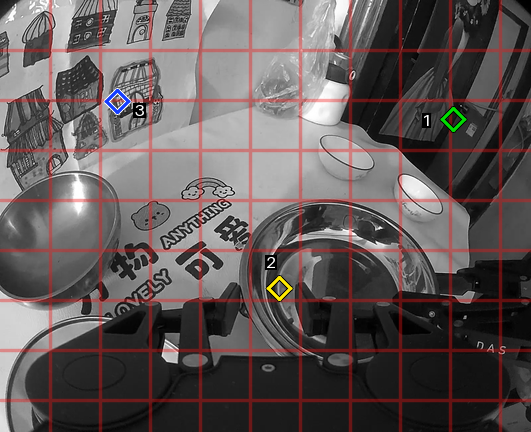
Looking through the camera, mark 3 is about 23.4 centimetres away.
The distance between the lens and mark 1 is 103.0 centimetres.
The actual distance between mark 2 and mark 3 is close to 28.3 centimetres.
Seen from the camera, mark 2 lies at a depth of 17.7 centimetres.
